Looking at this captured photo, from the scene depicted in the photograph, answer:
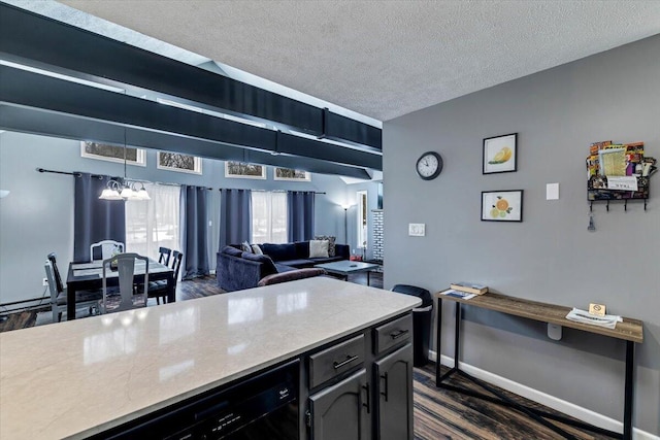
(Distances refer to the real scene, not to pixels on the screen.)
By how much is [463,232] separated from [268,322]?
1.98 m

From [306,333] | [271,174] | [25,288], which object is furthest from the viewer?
[271,174]

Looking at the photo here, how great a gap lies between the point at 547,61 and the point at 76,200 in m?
6.75

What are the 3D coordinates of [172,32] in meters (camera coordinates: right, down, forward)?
(-0.91, -1.09, 1.67)

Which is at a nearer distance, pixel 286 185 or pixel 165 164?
pixel 165 164

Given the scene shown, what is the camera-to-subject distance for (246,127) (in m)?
3.81

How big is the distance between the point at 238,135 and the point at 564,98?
3.32 m

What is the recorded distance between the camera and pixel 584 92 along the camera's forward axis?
1960 millimetres

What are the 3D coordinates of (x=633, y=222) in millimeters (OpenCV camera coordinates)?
(1885, 13, 1791)

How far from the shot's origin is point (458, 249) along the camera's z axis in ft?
8.62

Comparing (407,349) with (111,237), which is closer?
(407,349)

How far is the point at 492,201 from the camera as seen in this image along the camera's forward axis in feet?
7.88

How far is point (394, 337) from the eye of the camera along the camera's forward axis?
149cm

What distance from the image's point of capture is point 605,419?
6.10 feet

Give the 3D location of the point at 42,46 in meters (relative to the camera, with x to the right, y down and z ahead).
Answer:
(-1.71, -1.03, 1.72)

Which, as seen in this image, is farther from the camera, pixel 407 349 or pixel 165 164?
pixel 165 164

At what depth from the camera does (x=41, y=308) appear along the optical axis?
456cm

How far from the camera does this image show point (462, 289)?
2.43 meters

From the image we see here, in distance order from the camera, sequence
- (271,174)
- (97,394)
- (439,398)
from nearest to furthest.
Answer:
1. (97,394)
2. (439,398)
3. (271,174)

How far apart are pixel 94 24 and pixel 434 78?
3393mm

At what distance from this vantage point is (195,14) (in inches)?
59.7

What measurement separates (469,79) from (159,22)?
2.13 meters

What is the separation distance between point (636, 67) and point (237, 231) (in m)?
7.23
